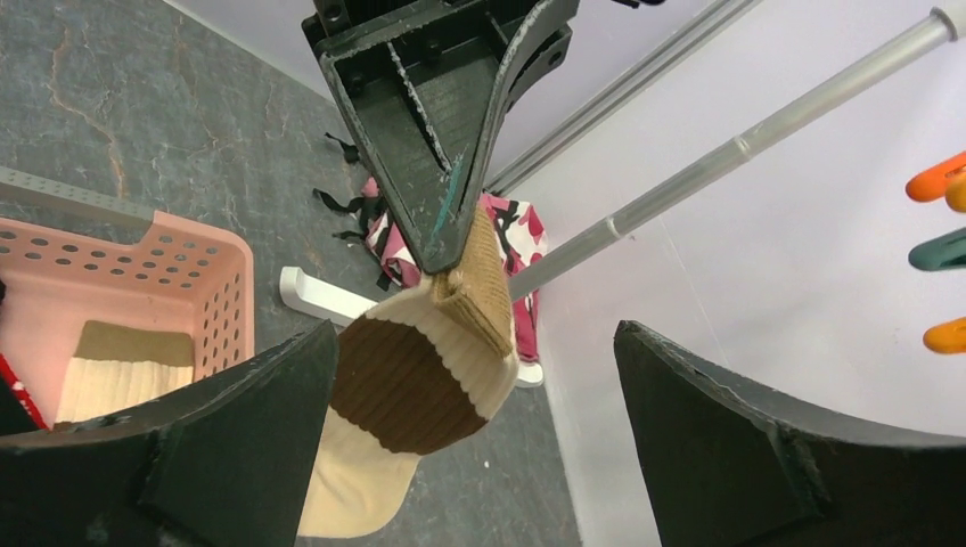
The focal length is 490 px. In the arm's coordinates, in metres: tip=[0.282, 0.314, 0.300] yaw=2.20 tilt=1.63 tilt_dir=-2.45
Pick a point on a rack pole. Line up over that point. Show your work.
Rack pole: pixel (940, 27)
Where the gripper would land: (128, 535)
Gap right in the picture ≈ 0.194 m
Gap up in the picture ≈ 0.231 m
Picture right, in the arm's axes = (cos(yaw), sin(yaw)) = (cos(2.20), sin(2.20)) = (-0.589, 0.808)
Picture up, in the arm's axes = (-sin(yaw), cos(yaw)) = (-0.808, -0.589)
Move = gap right * picture right + gap up * picture up = 0.194 * (-0.589, 0.808) + 0.231 * (-0.808, -0.589) = (-0.301, 0.021) m
New position = tip + move = (0.282, 0.314) + (-0.301, 0.021) = (-0.019, 0.335) m
Length of the move = sqrt((-0.301)^2 + 0.021^2) = 0.302 m
Lined up before moving (within 0.02 m)? 0.302 >= 0.02, so no
